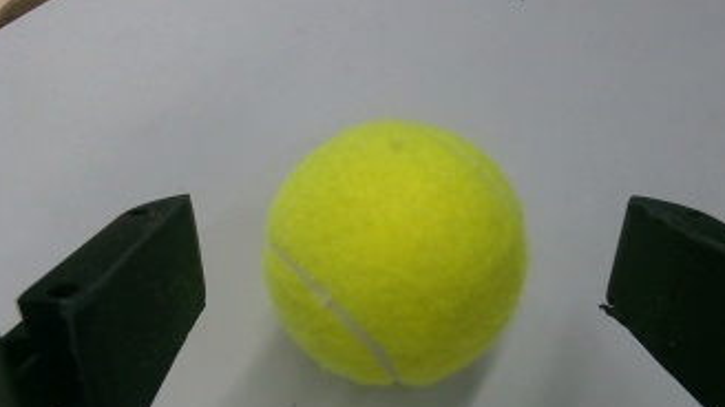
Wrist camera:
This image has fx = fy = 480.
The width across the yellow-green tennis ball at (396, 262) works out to 5.9 centimetres.
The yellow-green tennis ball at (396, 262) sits 9.5 centimetres from the camera.
